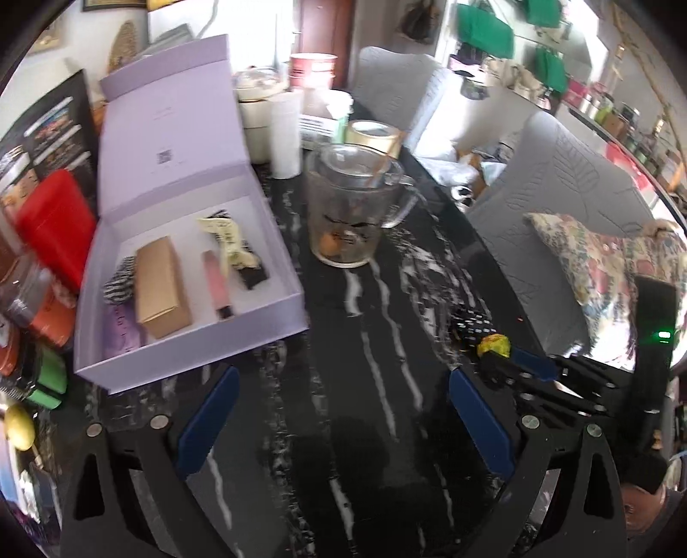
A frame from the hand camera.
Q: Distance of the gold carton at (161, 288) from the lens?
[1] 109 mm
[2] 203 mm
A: [2] 203 mm
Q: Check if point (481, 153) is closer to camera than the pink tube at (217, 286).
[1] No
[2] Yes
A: [1] No
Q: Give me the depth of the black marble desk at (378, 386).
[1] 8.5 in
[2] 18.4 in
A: [1] 8.5 in
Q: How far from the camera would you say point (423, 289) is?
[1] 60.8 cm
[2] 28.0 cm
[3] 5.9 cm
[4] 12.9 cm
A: [2] 28.0 cm
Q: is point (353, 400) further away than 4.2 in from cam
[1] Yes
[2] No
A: [1] Yes
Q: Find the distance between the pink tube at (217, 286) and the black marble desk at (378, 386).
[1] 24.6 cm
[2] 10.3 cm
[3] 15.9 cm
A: [3] 15.9 cm
